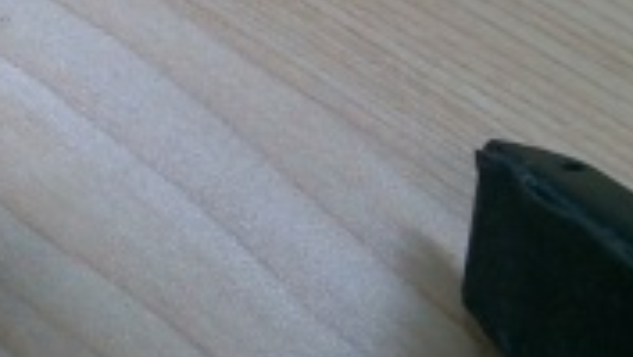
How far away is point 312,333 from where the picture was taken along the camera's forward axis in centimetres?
10.5

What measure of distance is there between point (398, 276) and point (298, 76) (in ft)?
0.113

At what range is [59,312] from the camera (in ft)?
0.325

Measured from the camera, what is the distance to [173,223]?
10.8 cm

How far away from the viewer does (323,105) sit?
12.2 cm

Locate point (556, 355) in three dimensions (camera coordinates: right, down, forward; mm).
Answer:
(22, 17, 83)

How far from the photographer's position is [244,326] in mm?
104

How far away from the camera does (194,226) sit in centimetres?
10.9

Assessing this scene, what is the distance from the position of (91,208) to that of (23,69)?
27 millimetres

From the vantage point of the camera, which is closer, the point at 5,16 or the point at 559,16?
the point at 5,16

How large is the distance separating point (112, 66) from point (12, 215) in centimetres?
2.9

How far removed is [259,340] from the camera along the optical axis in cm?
10.3

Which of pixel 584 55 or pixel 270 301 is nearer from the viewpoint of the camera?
pixel 270 301

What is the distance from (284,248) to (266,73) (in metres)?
0.029

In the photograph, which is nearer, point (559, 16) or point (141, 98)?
point (141, 98)

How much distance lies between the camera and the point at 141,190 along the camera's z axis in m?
0.109

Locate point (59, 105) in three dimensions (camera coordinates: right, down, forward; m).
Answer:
(-0.039, -0.011, 0.113)

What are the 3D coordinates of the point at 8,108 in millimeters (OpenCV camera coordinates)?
(-46, -10, 111)

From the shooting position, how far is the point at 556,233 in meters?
0.081

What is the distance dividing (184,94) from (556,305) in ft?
0.201
